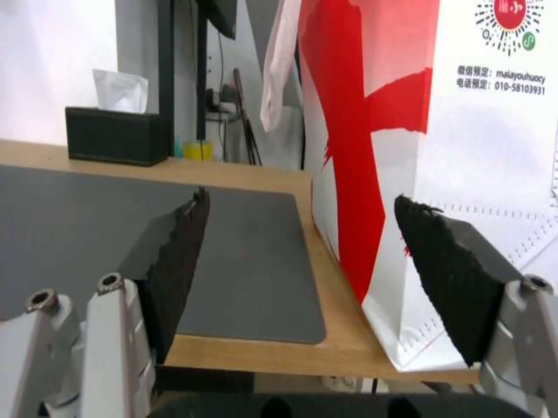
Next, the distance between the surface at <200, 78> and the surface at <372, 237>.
133 cm
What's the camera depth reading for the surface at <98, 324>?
7 cm
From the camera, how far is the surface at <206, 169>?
73 cm
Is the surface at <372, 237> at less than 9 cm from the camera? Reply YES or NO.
NO
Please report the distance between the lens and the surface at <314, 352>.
23 cm
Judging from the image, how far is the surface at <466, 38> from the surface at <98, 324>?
22 cm
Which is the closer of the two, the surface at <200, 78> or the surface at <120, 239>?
the surface at <120, 239>
